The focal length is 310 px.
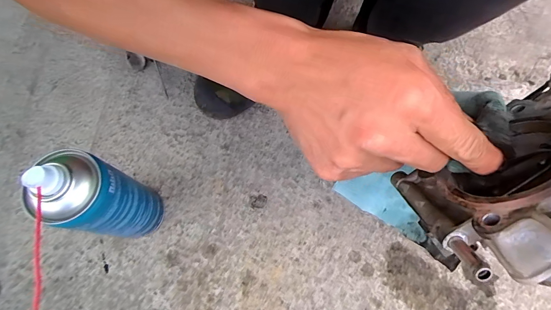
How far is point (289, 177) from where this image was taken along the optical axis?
0.417 metres

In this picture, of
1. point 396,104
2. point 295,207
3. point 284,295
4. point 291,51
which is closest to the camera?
point 396,104

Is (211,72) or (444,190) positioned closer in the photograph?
(444,190)

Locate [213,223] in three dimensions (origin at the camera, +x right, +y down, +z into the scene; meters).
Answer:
(-0.080, 0.088, 0.394)

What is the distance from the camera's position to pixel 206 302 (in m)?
0.361

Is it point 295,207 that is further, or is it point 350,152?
point 295,207

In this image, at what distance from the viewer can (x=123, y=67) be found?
0.472m

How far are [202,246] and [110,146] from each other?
192 millimetres

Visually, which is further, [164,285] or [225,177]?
[225,177]

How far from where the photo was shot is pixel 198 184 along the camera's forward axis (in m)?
0.412

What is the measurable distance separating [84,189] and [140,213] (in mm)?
81

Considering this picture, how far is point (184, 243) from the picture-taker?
384mm

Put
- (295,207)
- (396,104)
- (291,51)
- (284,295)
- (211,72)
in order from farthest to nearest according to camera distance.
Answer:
(295,207), (284,295), (211,72), (291,51), (396,104)

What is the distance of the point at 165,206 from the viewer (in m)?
0.399

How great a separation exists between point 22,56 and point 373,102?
55.1cm

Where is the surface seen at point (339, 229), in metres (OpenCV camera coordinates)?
(0.081, 0.096, 0.393)

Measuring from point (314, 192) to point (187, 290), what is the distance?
0.646 feet

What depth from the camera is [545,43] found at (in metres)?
0.496

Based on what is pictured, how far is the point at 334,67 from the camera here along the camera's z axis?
0.169 meters

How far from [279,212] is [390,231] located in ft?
0.472

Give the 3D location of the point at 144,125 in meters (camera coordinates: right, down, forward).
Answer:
(-0.187, -0.041, 0.440)

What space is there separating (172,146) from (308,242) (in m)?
0.226

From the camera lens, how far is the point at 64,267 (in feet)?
1.208
